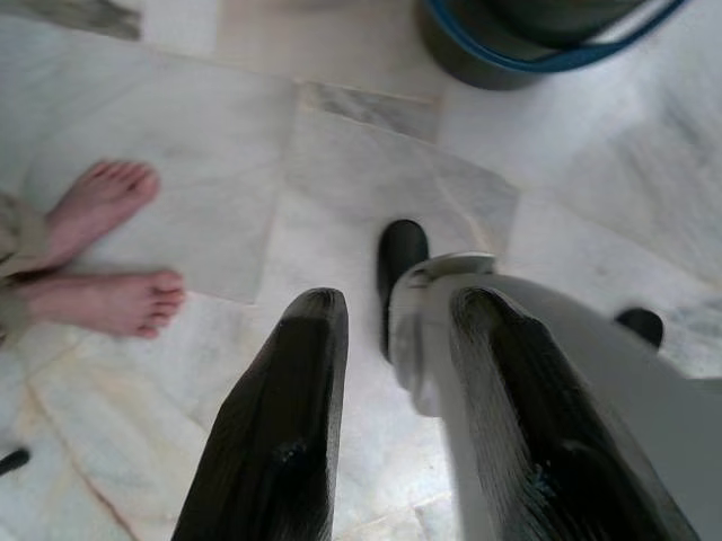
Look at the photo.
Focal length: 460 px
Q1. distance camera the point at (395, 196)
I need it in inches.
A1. That's 25 inches.

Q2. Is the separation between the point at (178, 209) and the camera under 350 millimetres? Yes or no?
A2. no

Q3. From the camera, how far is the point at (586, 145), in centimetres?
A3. I'd say 62 centimetres.

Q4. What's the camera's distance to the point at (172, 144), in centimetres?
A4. I'd estimate 65 centimetres.

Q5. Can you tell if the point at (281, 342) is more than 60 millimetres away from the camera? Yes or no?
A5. yes

